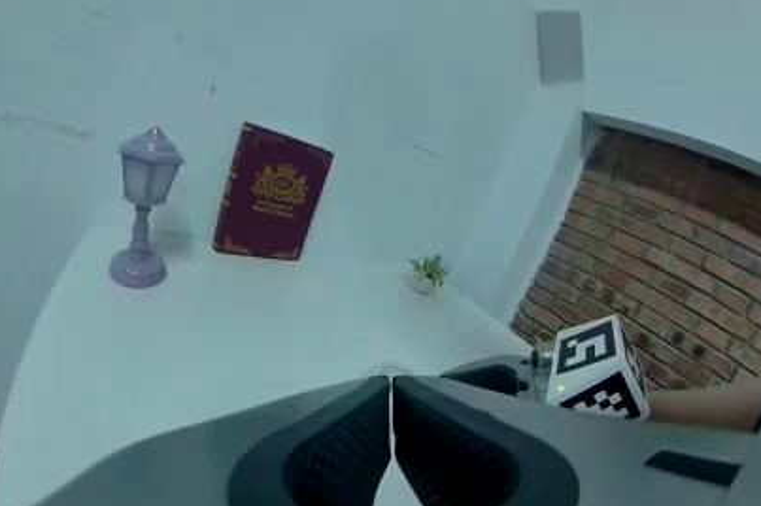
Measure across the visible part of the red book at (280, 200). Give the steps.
Actual size ~ 15.8 cm
Edges: (227, 185), (314, 210)
Size in pixels = sqrt((314 - 227)**2 + (210 - 185)**2) = 91 px
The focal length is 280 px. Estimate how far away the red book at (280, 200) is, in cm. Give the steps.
Depth = focal length * actual size / size in pixels = 280 * 15.8 / 91 = 48.6 cm
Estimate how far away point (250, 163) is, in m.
0.422
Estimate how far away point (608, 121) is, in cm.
73.7
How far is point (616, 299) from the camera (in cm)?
75.0
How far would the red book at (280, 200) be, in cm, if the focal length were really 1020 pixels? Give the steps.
Depth = focal length * actual size / size in pixels = 1020 * 15.8 / 91 = 177.1 cm
